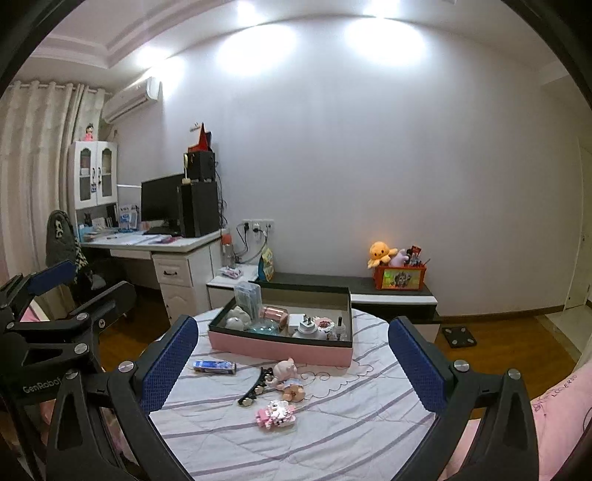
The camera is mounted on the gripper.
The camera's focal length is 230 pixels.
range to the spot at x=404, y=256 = 127 cm
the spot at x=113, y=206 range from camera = 185 cm
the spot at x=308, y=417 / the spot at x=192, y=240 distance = 126 cm
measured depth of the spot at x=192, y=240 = 130 cm
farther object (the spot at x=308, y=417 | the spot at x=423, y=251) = the spot at x=423, y=251
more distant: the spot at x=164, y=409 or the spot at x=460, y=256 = the spot at x=460, y=256
